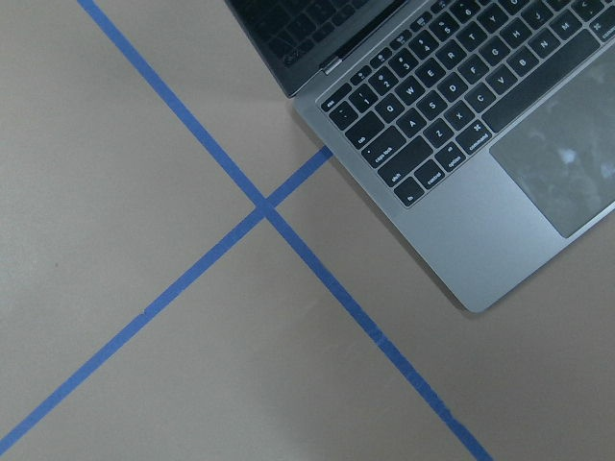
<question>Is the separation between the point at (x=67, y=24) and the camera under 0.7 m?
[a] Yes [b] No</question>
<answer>[a] Yes</answer>
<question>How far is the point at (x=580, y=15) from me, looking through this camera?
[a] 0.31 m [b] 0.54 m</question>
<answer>[a] 0.31 m</answer>
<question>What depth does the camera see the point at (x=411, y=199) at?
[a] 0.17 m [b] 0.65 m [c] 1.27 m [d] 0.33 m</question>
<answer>[d] 0.33 m</answer>
